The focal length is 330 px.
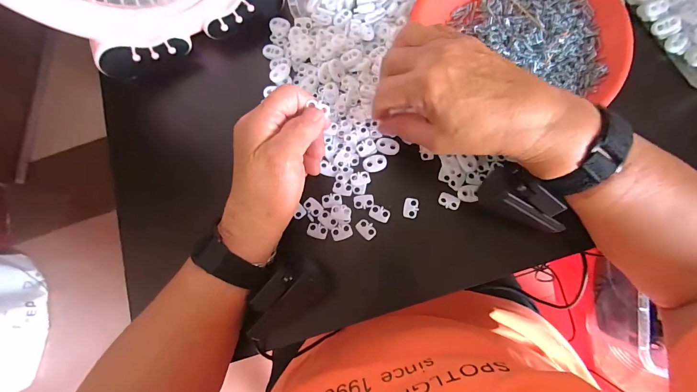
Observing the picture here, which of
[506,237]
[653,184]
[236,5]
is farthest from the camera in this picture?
[236,5]

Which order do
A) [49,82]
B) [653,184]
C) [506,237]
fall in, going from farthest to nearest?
1. [49,82]
2. [506,237]
3. [653,184]

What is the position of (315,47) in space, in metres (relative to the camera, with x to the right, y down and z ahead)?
(-0.034, -0.152, 0.338)

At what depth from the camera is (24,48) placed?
1178 mm

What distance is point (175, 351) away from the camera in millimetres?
241

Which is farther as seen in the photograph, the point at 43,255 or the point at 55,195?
the point at 55,195

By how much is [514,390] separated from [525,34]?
1.005 ft

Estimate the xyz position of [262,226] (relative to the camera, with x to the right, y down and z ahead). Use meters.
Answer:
(-0.060, 0.021, 0.229)

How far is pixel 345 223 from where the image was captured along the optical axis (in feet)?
0.997

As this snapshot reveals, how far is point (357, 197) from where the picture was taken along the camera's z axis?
1.019ft

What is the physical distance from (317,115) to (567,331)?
22.70 inches

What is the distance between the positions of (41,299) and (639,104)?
1490 mm

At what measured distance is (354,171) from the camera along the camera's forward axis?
31.6cm

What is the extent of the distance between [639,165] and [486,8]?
0.209 m

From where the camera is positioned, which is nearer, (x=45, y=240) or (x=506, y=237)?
(x=506, y=237)

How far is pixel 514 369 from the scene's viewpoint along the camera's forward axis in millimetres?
219

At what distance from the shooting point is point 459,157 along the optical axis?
11.84 inches

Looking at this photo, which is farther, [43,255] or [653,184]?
[43,255]

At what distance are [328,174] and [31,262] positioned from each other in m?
1.326

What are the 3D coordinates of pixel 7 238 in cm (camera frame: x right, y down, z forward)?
(-119.5, 14.8, 116.0)

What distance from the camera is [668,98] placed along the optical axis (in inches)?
13.08

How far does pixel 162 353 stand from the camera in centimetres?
23.6

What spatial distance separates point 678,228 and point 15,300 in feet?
5.613
